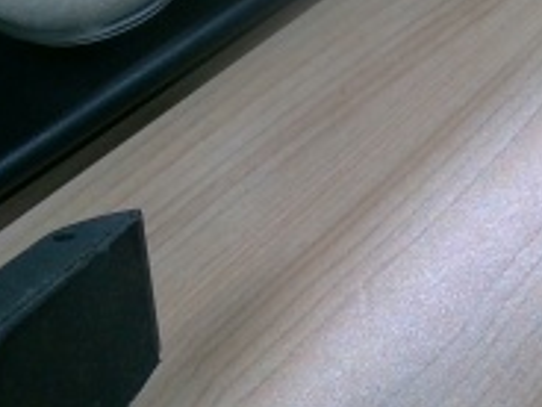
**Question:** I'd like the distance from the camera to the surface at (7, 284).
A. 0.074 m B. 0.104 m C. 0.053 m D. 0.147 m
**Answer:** A.

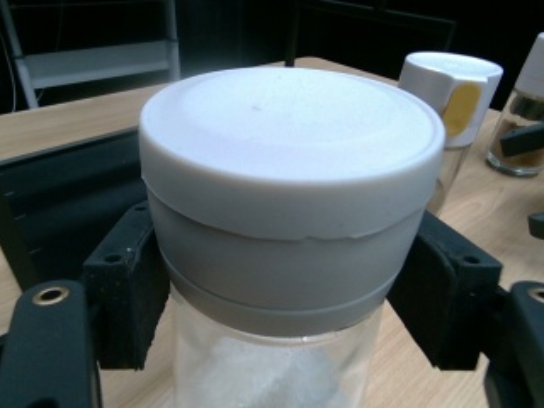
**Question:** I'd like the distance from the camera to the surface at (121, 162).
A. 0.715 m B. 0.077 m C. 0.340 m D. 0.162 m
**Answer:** C.

